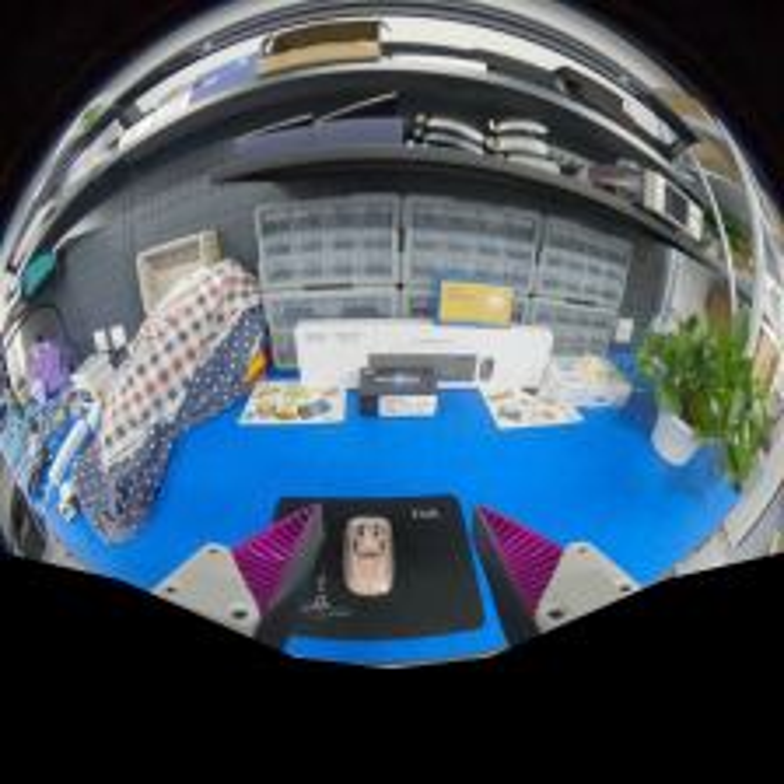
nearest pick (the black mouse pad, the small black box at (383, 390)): The black mouse pad
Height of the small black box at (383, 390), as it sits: 0.056 m
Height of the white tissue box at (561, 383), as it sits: 0.069 m
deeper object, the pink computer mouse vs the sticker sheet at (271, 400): The sticker sheet
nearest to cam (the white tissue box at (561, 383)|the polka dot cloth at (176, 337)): The polka dot cloth
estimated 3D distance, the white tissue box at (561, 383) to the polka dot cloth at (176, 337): 0.783 m
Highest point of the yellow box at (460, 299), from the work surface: 0.232 m
